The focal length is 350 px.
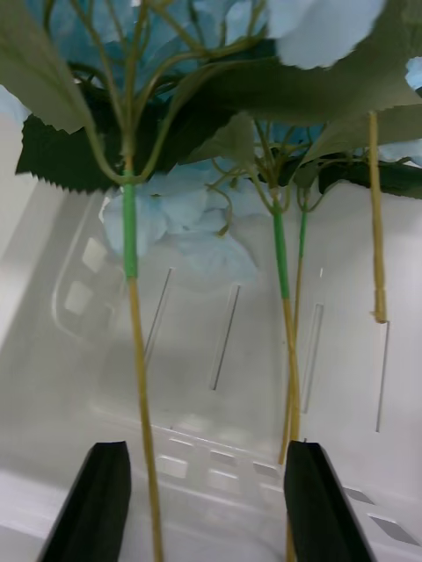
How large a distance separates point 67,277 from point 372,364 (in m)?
0.201

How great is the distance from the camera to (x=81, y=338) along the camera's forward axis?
20.6 cm

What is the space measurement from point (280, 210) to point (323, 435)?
161 mm

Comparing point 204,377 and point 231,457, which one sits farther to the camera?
point 204,377

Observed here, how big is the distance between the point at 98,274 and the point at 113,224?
0.031m

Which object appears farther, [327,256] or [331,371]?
[327,256]

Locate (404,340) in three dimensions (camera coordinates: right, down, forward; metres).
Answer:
(0.136, 0.041, 0.239)

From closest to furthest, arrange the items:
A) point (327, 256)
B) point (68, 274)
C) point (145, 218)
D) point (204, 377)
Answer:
1. point (68, 274)
2. point (145, 218)
3. point (204, 377)
4. point (327, 256)

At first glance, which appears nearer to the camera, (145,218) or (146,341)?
(145,218)

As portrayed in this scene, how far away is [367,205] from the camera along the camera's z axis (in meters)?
0.272

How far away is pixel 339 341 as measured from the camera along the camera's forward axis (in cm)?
23.9

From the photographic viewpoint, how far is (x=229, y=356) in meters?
0.236

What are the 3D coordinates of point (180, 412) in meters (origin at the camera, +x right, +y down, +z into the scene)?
(-0.018, 0.085, 0.223)

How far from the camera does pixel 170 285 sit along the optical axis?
0.820ft

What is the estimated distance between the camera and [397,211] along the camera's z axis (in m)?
0.270

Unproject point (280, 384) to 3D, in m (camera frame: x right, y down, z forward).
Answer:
(0.047, 0.069, 0.230)

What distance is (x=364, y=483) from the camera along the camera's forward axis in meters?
0.208

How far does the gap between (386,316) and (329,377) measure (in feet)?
0.202

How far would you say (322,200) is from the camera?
27.3cm

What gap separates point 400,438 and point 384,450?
0.044 feet

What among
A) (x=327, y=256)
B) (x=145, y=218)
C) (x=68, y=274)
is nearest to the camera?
(x=68, y=274)

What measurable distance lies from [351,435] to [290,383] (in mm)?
49

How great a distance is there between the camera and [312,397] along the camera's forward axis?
228 mm
